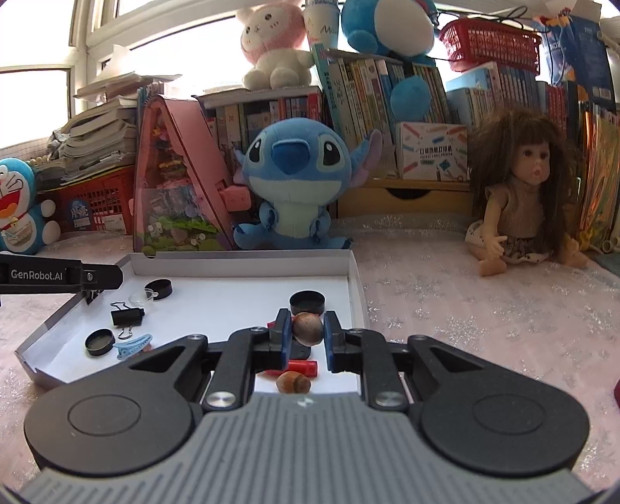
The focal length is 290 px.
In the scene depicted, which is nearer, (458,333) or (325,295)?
(458,333)

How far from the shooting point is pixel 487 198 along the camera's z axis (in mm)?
372

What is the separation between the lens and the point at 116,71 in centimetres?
43.6

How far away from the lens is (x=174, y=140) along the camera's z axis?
348 mm

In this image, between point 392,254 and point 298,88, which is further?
point 298,88

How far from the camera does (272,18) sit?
446 mm

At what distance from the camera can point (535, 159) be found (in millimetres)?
290

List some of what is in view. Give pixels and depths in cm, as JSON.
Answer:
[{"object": "brown nut", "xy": [307, 328], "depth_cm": 13.1}, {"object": "doll", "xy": [519, 197], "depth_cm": 32.7}, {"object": "pale pink patterned cloth", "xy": [465, 310], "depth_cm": 25.9}]

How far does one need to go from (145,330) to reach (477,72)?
25.06 inches

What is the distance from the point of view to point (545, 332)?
203mm

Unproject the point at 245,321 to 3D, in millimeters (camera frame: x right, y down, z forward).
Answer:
(-58, 72, 264)

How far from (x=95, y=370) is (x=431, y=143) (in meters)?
0.54

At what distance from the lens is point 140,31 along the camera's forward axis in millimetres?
547

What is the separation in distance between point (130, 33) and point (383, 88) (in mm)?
741

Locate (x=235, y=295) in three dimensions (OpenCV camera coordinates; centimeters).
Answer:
(-7.8, 5.4, 30.8)

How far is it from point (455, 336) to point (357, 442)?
22.7cm

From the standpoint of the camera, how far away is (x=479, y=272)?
321 mm
